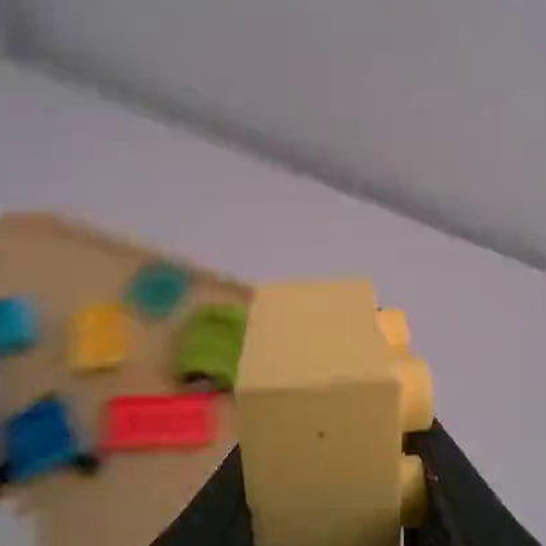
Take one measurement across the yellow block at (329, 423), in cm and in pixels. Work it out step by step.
Physical size ≈ 2.1 cm
Edge pixels: (235, 423), (404, 423)
Size in the image = 404 - 235 = 169 px
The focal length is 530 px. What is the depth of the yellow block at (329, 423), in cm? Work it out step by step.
Distance from the camera = focal length × physical size / size in the image = 530 × 2.1 / 169 = 6.6 cm
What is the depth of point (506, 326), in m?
0.481
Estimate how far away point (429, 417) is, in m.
0.079
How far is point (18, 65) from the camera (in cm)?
49.5
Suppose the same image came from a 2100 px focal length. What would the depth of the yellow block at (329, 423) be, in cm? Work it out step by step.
Distance from the camera = focal length × physical size / size in the image = 2100 × 2.1 / 169 = 26.1 cm
